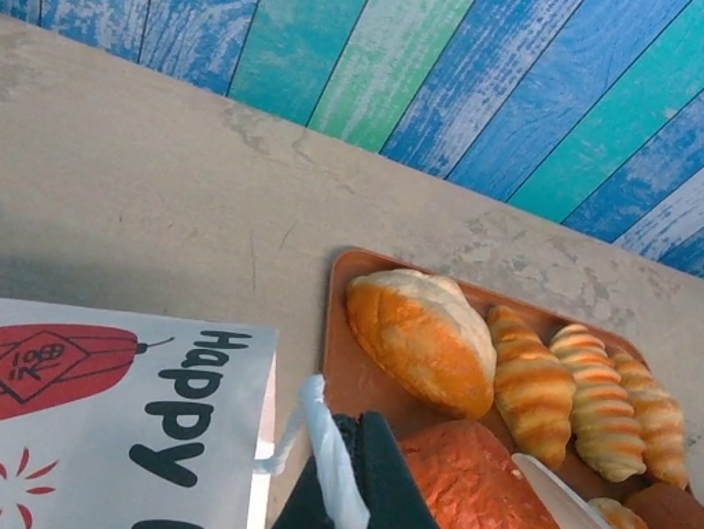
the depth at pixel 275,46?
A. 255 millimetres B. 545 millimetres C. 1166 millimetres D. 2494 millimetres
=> B. 545 millimetres
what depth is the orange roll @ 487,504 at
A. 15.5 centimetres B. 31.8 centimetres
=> B. 31.8 centimetres
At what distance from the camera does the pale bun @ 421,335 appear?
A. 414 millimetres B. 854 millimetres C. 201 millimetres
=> A. 414 millimetres
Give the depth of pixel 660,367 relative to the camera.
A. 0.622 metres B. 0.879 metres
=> A. 0.622 metres
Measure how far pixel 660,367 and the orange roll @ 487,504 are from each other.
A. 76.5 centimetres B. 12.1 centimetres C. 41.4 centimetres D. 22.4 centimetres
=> C. 41.4 centimetres
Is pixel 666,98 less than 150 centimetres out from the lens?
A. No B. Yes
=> B. Yes
